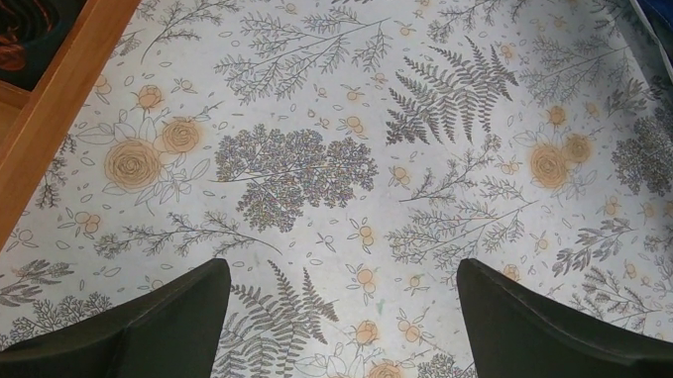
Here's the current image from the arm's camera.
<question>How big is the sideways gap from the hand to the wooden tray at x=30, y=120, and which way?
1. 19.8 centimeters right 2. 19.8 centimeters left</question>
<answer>2</answer>
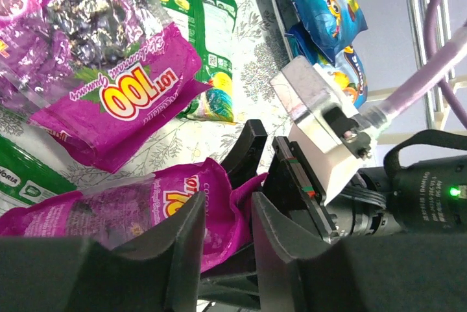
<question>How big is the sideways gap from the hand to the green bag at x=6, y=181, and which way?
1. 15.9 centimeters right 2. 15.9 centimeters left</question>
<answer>2</answer>
